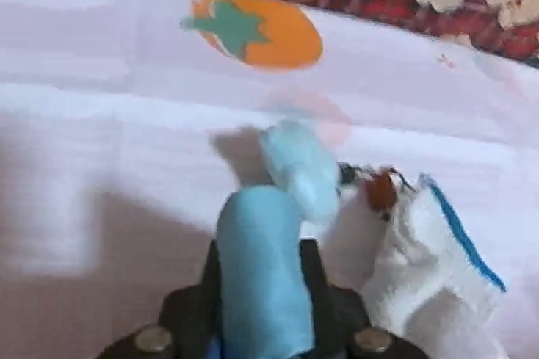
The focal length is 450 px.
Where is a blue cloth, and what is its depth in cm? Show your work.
Pixel: (258, 234)
Edges: (221, 289), (304, 284)
Size in the image = sqrt((304 - 221)**2 + (289 - 284)**2) = 83 px
Real size ~ 1.6 cm
Distance = focal length * real size / size in the image = 450 * 1.6 / 83 = 8.7 cm
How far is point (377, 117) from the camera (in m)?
0.251
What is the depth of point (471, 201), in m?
0.222
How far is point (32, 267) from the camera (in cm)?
13.2
